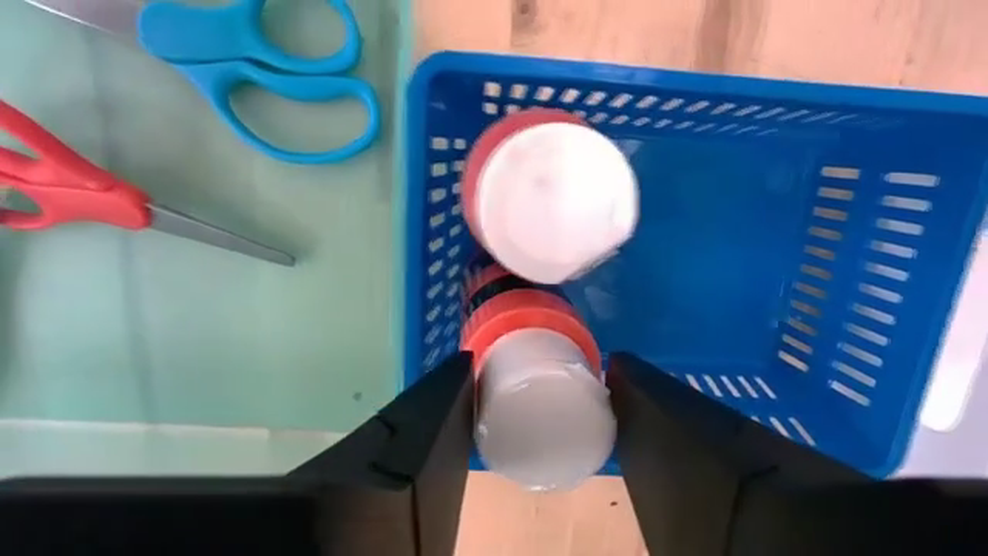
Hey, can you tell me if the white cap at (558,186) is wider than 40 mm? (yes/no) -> No.
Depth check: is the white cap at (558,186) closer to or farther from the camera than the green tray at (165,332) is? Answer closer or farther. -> Closer.
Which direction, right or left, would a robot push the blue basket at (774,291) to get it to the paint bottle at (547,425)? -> Left.
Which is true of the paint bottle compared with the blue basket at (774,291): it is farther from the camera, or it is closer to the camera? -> Closer.
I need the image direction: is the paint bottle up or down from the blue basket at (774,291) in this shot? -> Down.
